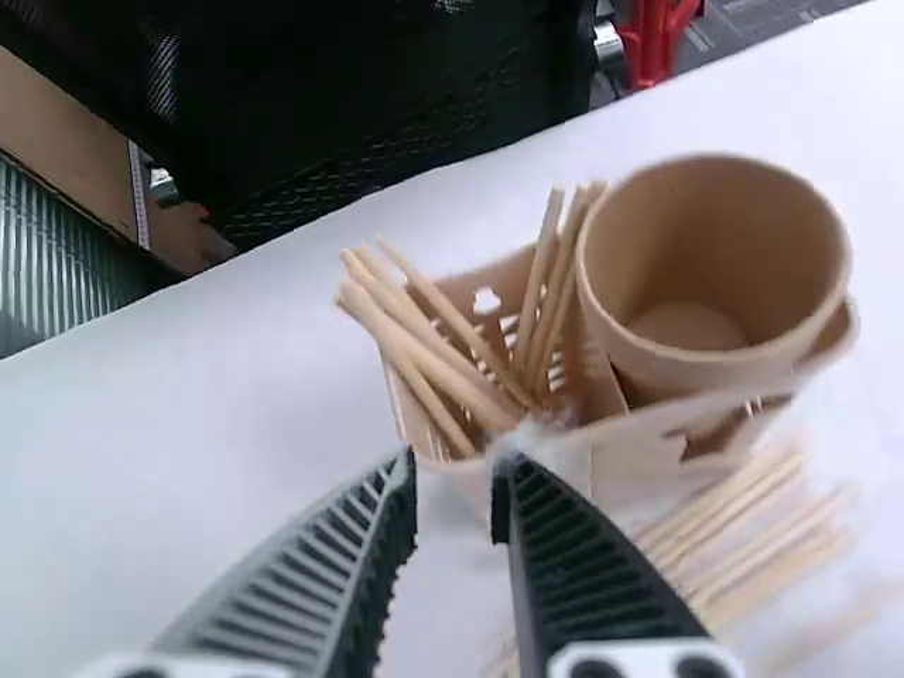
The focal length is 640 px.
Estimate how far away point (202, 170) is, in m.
0.610
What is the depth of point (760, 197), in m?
0.209
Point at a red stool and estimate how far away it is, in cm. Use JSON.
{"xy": [651, 36], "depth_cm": 132.3}
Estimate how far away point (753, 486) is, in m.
0.314
